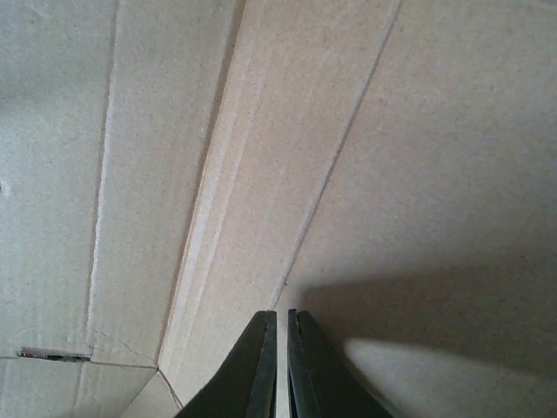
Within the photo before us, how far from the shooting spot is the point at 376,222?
0.259 feet

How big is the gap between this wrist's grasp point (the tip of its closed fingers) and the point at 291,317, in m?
0.008

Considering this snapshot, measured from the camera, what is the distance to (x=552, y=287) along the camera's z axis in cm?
5.6

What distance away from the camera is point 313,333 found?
7.8 cm

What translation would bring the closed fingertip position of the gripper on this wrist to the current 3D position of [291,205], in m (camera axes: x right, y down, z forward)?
(0.003, -0.035, 0.005)

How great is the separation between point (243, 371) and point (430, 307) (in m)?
0.040

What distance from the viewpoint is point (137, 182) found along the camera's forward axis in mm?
139

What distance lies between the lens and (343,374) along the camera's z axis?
0.061m

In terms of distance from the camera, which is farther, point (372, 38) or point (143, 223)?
point (143, 223)

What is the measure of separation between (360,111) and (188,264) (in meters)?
0.104

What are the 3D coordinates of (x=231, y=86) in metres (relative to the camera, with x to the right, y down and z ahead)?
(-0.016, -0.043, 0.121)

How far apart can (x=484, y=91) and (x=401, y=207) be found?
0.027 meters

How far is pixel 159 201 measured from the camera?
14.5cm

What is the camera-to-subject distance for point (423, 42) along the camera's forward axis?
69 millimetres

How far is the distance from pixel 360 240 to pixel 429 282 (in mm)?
18

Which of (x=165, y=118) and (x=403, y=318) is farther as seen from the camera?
(x=165, y=118)

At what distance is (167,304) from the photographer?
0.544 ft

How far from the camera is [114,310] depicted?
0.162 meters

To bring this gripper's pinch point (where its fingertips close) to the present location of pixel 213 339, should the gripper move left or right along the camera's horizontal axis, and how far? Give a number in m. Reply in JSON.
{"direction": "left", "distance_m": 0.027}

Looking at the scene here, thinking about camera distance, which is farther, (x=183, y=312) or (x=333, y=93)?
(x=183, y=312)

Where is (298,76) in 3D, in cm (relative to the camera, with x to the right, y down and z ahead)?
(0.6, -3.7, 9.6)

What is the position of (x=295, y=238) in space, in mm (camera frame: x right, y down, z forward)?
(5, 9, 99)

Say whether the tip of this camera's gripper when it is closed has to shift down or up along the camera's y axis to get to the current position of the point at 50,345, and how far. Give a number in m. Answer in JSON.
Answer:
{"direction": "down", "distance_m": 0.031}

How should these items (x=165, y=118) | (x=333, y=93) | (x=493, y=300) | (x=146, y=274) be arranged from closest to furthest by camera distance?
(x=493, y=300), (x=333, y=93), (x=165, y=118), (x=146, y=274)

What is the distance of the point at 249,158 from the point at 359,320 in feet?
0.205

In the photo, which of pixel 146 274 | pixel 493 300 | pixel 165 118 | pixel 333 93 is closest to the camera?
pixel 493 300

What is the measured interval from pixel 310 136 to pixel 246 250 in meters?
0.047
